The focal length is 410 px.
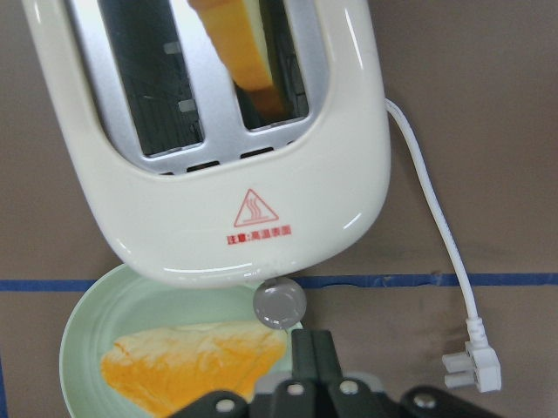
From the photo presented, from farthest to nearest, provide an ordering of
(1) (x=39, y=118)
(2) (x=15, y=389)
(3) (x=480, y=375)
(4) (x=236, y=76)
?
(2) (x=15, y=389), (1) (x=39, y=118), (3) (x=480, y=375), (4) (x=236, y=76)

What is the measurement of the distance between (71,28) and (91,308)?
22.6cm

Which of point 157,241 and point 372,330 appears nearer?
point 157,241

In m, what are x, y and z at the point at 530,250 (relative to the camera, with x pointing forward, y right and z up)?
(0.306, 0.189, -0.031)

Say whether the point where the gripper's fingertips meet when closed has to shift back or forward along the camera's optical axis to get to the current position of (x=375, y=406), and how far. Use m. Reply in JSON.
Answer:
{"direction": "back", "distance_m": 0.054}

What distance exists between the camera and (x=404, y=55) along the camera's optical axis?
0.294 metres

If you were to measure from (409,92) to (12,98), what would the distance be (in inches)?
11.90

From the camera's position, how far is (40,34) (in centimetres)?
15.2

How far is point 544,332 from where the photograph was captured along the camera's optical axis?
0.313 m

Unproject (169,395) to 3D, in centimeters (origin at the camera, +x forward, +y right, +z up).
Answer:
(28.6, -7.9, -13.2)

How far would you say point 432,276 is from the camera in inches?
12.29

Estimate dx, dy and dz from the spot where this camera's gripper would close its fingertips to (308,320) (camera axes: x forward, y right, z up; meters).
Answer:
(0.162, 0.010, -0.031)

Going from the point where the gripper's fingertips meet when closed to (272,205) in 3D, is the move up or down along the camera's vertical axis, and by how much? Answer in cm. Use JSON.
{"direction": "up", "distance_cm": 5.9}

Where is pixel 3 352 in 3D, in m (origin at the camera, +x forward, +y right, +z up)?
(0.339, -0.234, -0.121)

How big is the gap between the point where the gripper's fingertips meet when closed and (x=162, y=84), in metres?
0.139

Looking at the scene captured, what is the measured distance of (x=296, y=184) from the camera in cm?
15.1

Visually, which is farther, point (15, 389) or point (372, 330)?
point (15, 389)

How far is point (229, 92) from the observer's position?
152 millimetres

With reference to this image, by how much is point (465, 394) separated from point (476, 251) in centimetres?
11.7

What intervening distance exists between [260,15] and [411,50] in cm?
17.8

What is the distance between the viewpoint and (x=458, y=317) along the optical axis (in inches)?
12.40

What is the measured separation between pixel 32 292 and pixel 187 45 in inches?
10.92

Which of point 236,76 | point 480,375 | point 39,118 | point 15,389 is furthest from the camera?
point 15,389

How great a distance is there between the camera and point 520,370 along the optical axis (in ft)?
1.042

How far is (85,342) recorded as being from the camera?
31.9cm

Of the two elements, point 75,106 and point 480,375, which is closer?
point 75,106

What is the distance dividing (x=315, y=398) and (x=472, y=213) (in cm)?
24.1
